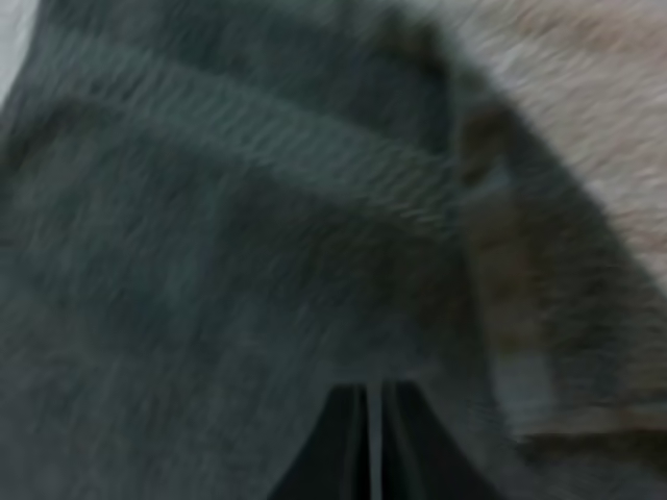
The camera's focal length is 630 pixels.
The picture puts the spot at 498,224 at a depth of 216 millimetres.
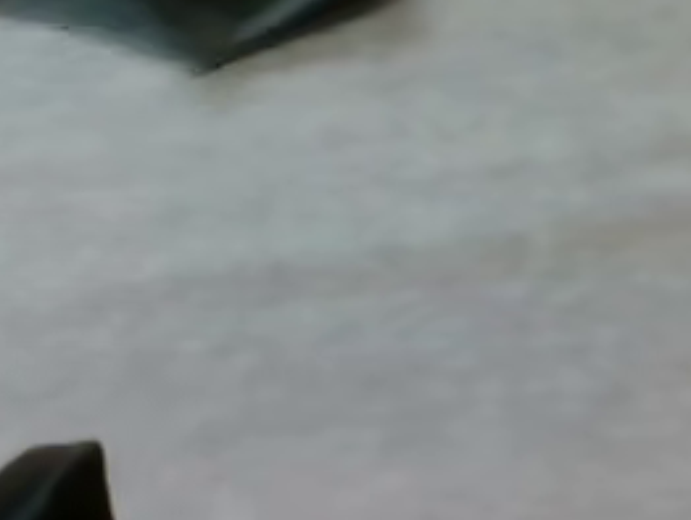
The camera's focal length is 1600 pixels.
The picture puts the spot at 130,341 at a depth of 454 millimetres.
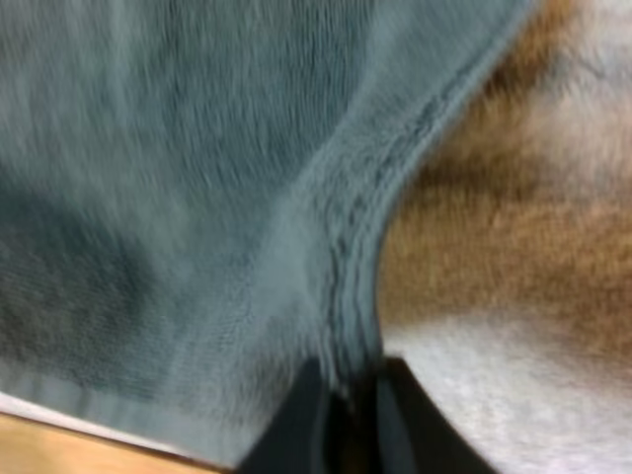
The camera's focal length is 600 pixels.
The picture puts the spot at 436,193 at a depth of 145 millimetres.
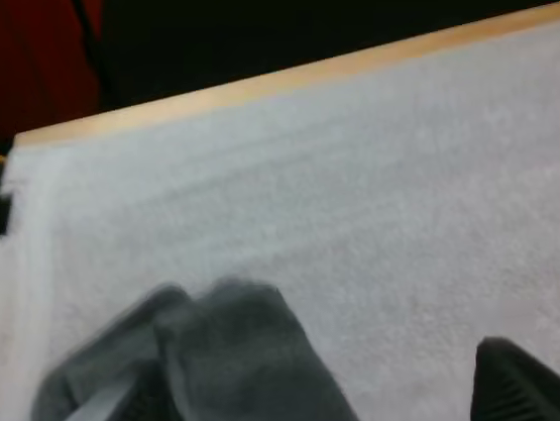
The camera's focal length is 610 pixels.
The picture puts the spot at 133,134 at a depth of 695 millimetres.
